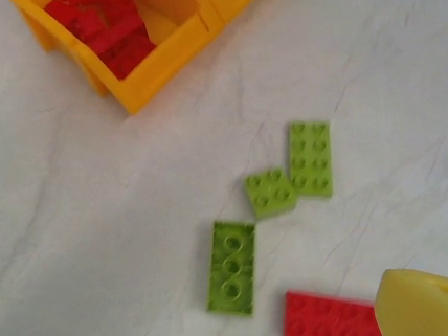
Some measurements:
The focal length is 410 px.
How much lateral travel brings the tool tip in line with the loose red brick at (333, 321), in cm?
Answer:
10.6 cm to the right to line up with the loose red brick at (333, 321).
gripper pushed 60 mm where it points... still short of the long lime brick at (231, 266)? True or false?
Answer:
True.
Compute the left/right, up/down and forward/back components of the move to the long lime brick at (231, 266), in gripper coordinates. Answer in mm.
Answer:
In the end effector's own frame, reaching the long lime brick at (231, 266) takes a move of 44 mm to the right, 136 mm down and 150 mm forward.
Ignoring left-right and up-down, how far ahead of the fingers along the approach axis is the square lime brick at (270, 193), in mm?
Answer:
190 mm.
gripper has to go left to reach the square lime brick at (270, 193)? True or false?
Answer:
False.
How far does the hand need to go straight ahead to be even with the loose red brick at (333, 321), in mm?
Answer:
About 116 mm.
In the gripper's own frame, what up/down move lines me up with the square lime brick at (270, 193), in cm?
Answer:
In the end effector's frame, the vertical correction needed to align with the square lime brick at (270, 193) is 10.1 cm down.
